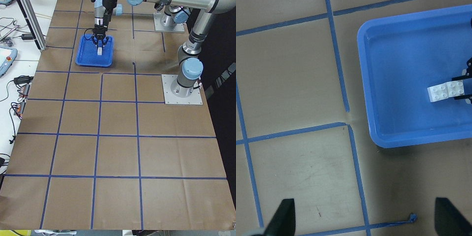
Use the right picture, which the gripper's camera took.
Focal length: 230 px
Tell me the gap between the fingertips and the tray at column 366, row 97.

0.327 metres.

